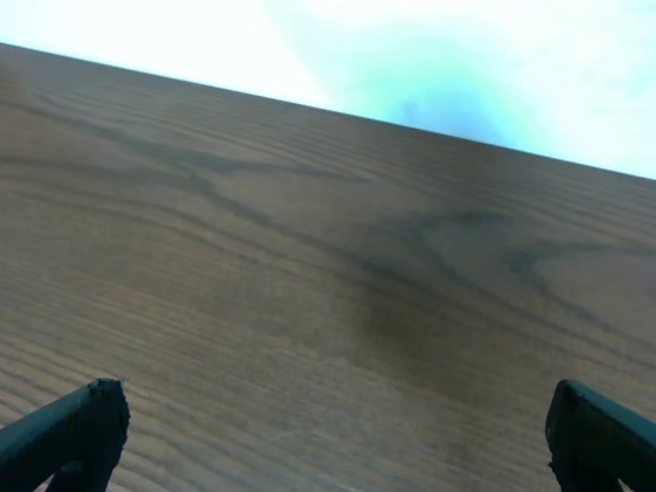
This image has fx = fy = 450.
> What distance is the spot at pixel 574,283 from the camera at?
around 12.4 inches
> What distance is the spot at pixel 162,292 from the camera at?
around 13.3 inches
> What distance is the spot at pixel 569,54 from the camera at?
around 11.1 inches
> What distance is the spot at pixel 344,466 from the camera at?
around 10.8 inches
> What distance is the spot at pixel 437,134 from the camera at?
around 15.2 inches
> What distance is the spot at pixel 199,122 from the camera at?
around 16.2 inches
